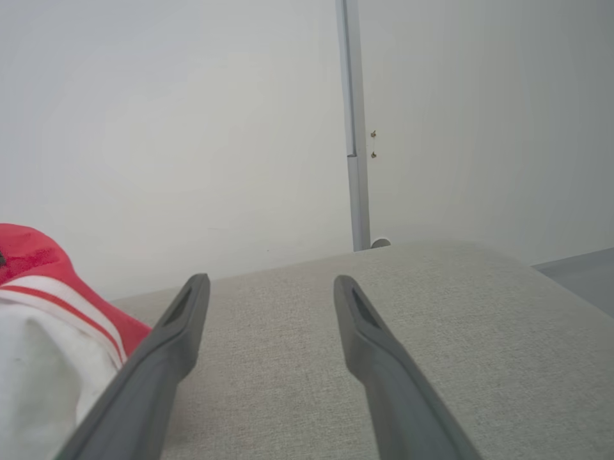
Query: Of pixel <336, 377> and the thin grey vertical metal post at <352, 128>, which is a longer way from the camera?
Result: The thin grey vertical metal post at <352, 128>.
Query: Give the depth of pixel <276, 377> relative to the camera.
Result: Approx. 24.8 cm.
Query: Guess how far pixel <539, 225> is from the lens.
Result: Approx. 73.9 cm.
Query: How far away does pixel <112, 130> sit from the point where this was shot?
Result: Approx. 44.2 cm.
Query: For my depth test, please say which of pixel <385, 348> and pixel <284, 195> is the farther object.
Result: Pixel <284, 195>.
Query: For this image, determine the depth of pixel <416, 152>.
Result: Approx. 60.9 cm.
Query: Please estimate how far pixel <385, 348> lies from the thin grey vertical metal post at <352, 128>.
Result: Approx. 52.2 cm.
